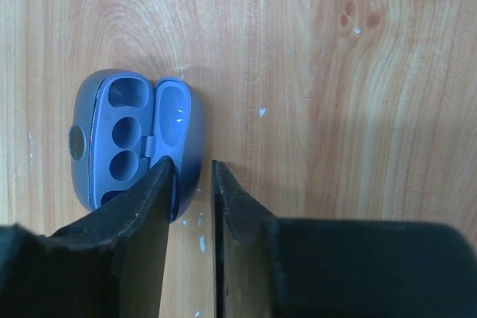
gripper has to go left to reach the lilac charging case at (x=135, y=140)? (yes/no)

Yes.

